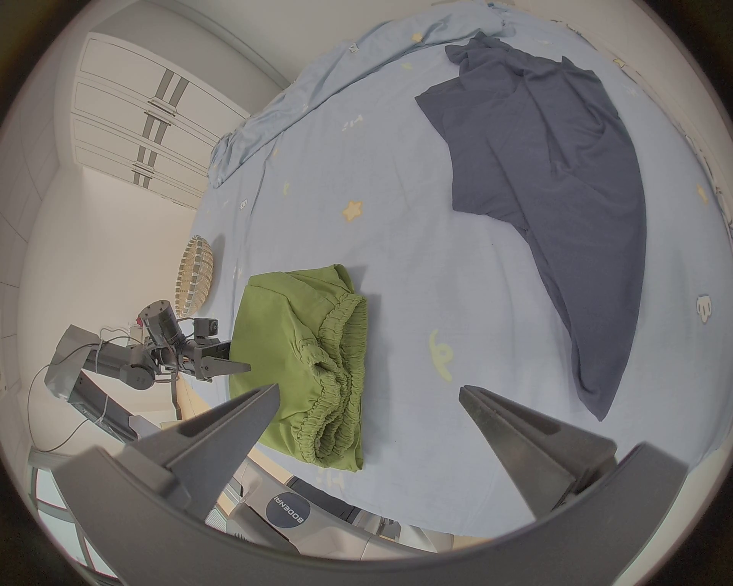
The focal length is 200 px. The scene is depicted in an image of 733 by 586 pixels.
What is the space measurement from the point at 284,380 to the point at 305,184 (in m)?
0.355

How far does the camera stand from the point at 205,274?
1.575 ft

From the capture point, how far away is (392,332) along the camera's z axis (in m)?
0.216

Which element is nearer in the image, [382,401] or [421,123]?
[382,401]

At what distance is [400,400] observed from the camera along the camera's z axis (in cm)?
19.6

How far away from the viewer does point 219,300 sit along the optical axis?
1.542 ft

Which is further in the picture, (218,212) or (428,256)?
(218,212)

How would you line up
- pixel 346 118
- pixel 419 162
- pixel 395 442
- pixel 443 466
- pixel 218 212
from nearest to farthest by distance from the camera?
pixel 443 466 → pixel 395 442 → pixel 419 162 → pixel 346 118 → pixel 218 212

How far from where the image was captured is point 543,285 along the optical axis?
145mm

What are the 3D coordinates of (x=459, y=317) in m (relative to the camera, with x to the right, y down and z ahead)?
(0.093, 0.024, 0.183)

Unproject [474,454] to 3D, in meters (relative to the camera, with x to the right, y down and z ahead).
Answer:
(0.107, 0.159, 0.144)

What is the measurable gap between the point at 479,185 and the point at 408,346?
0.194 meters

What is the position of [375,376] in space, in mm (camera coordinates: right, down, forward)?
(11, 96, 215)

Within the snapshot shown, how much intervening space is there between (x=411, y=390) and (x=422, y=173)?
0.267 metres

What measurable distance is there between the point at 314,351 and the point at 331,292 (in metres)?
0.077

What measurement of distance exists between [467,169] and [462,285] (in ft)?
0.469

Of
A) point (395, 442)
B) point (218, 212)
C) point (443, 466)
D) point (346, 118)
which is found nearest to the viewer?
point (443, 466)

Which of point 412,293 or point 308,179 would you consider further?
point 308,179

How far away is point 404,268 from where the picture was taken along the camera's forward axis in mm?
223

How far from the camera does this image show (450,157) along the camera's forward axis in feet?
0.710

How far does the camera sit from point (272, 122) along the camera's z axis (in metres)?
0.532

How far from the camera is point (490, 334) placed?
165mm

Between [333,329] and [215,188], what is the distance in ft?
3.711
